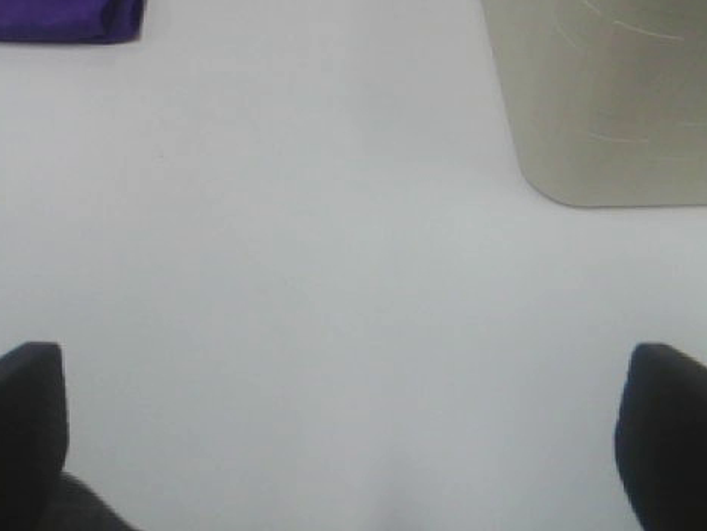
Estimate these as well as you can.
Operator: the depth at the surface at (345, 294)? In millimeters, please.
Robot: 376 mm.
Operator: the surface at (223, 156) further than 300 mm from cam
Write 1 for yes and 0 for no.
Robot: 1
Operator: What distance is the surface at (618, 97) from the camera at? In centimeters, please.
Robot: 31.3 cm.
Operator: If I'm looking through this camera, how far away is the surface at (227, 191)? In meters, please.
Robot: 0.403 m.
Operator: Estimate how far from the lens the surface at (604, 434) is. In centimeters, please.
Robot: 34.6 cm.
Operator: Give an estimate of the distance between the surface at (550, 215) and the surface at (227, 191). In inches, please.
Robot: 6.8 in.
